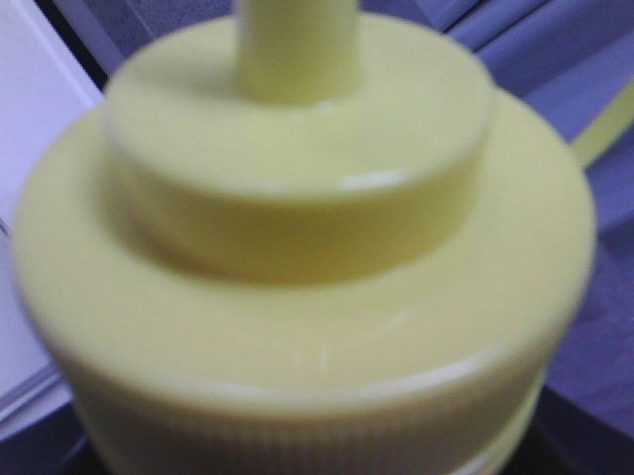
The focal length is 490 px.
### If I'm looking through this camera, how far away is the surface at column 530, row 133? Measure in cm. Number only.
7.7

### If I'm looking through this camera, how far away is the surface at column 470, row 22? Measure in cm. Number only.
86.7

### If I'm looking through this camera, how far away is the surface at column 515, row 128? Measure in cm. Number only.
7.7

